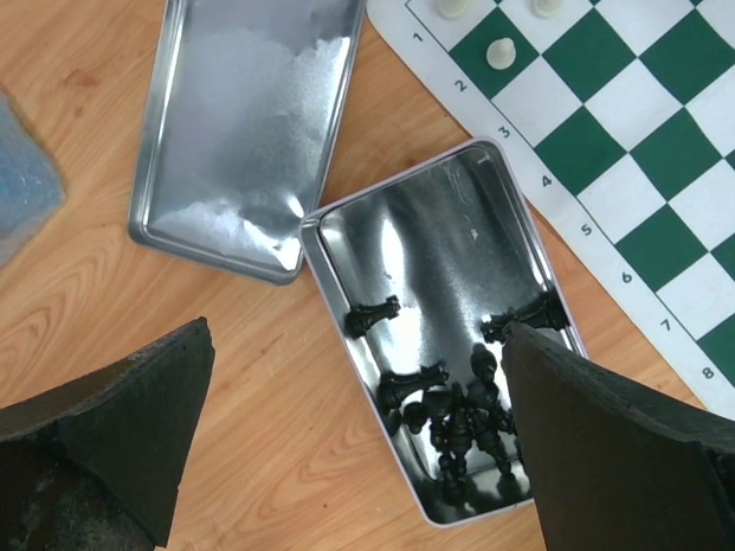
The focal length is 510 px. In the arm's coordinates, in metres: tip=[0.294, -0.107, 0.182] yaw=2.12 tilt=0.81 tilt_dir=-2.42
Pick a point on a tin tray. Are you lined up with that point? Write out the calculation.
Tin tray: at (257, 42)
Where the gripper would land if lowered straight down: (406, 273)
Gap right in the picture ≈ -0.093 m
Gap up in the picture ≈ 0.139 m
Picture right, in the arm's axes = (cos(yaw), sin(yaw)) = (cos(2.12), sin(2.12)) = (-0.522, 0.853)
Picture up, in the arm's axes = (-sin(yaw), cos(yaw)) = (-0.853, -0.522)
Move = gap right × picture right + gap up × picture up = -0.093 × (-0.522, 0.853) + 0.139 × (-0.853, -0.522) = (-0.070, -0.152) m
New position = tip + move = (0.294, -0.107) + (-0.070, -0.152) = (0.224, -0.259) m
Distance to move = √((-0.070)² + (-0.152)²) = 0.167 m
Lined up (within 0.02 m)? 0.167 ≥ 0.02, so no
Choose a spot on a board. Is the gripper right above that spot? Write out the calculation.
Board: at (668, 109)
Where the gripper would land if lowered straight down: (406, 273)
Gap right in the picture ≈ 0.143 m
Gap up in the picture ≈ 0.096 m
Picture right, in the arm's axes = (cos(yaw), sin(yaw)) = (cos(2.12), sin(2.12)) = (-0.522, 0.853)
Picture up, in the arm's axes = (-sin(yaw), cos(yaw)) = (-0.853, -0.522)
Move = gap right × picture right + gap up × picture up = 0.143 × (-0.522, 0.853) + 0.096 × (-0.853, -0.522) = (-0.157, 0.072) m
New position = tip + move = (0.294, -0.107) + (-0.157, 0.072) = (0.137, -0.035) m
Distance to move = √((-0.157)² + 0.072²) = 0.173 m
Lined up (within 0.02 m)? 0.173 ≥ 0.02, so no
